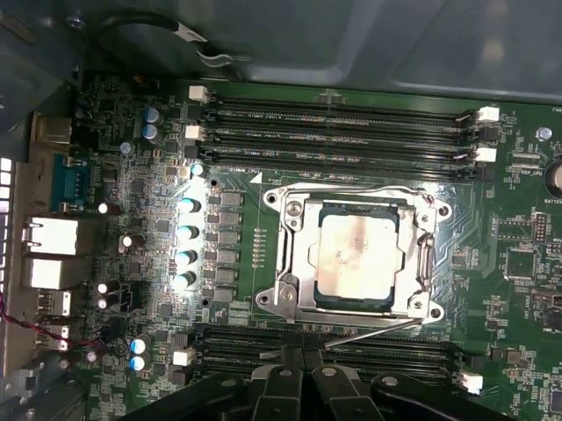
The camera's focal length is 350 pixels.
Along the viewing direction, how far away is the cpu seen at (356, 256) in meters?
0.186 m

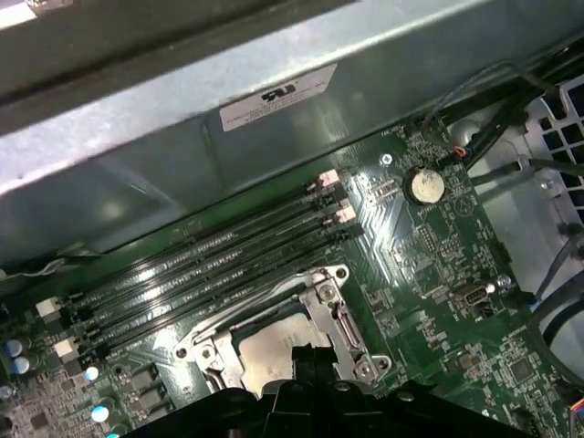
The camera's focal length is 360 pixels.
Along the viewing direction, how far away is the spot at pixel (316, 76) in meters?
0.088 m

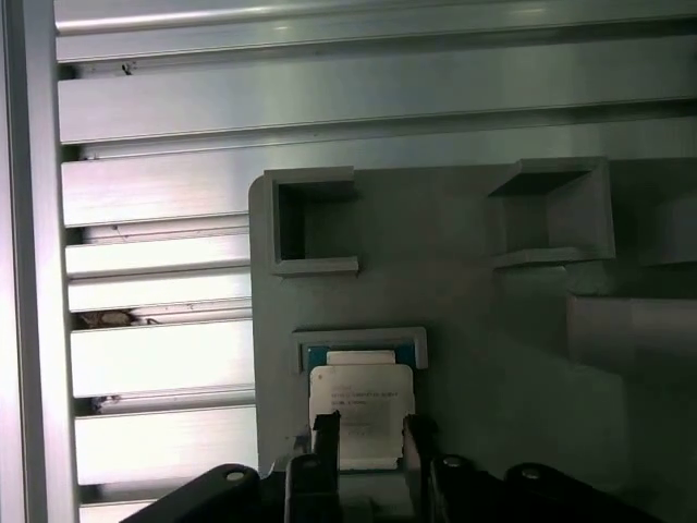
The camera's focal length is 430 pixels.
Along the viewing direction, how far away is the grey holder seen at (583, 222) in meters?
0.166 m

